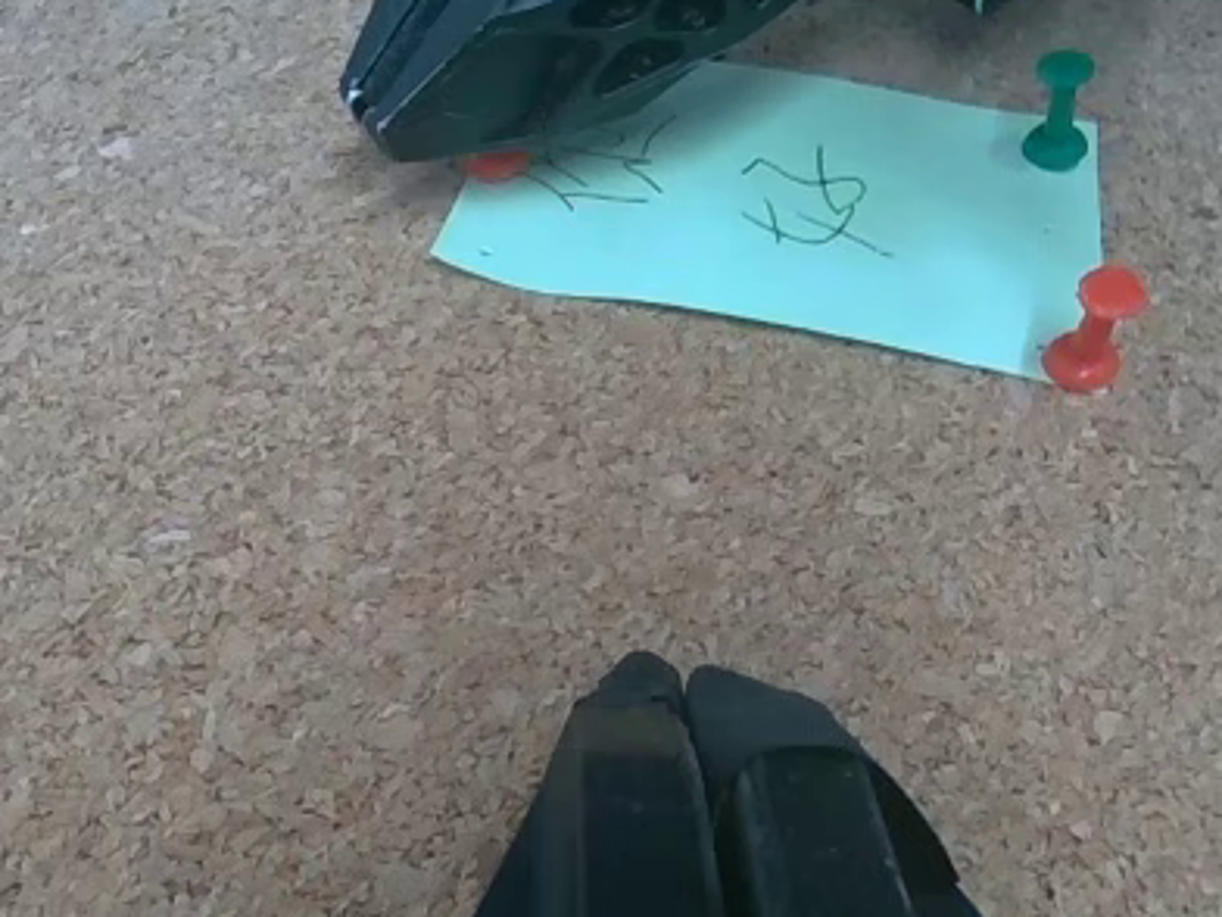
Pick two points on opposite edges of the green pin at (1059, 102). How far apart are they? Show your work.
Actual size ≈ 1.4 cm
Edge pixels: (1052, 171), (1066, 50)
Apparent size = √((1066 - 1052)² + (171 - 50)²) = 122 px
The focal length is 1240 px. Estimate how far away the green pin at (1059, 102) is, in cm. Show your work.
Depth = focal length × actual size / apparent size = 1240 × 1.4 / 122 = 14.2 cm
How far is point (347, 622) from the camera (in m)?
0.113
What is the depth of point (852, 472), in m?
0.126
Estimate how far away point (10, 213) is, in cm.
14.4
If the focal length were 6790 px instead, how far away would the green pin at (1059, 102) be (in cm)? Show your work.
Depth = focal length × actual size / apparent size = 6790 × 1.4 / 122 = 77.9 cm
